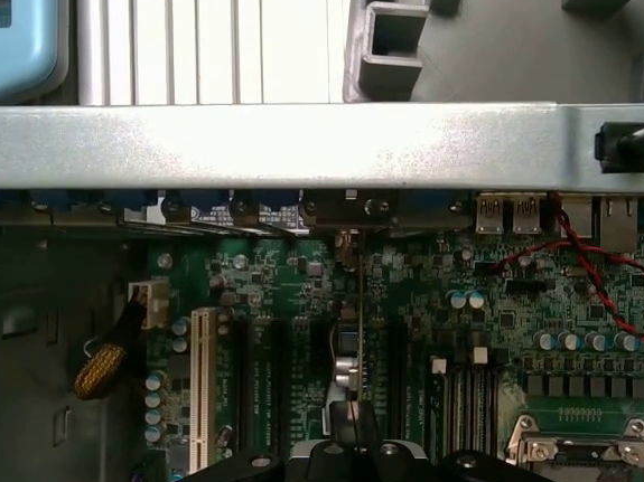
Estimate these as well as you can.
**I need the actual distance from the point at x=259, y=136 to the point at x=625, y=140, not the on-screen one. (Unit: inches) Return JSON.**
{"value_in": 2.7}

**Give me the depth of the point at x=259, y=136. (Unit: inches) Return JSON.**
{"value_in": 3.4}

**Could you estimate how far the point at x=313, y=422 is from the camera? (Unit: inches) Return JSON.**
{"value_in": 9.2}

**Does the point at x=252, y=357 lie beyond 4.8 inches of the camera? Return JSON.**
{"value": true}

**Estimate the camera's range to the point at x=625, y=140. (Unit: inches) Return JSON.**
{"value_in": 3.2}

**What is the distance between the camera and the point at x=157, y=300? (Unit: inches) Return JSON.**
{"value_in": 8.7}

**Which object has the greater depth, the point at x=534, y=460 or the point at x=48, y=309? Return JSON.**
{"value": "point at x=534, y=460"}

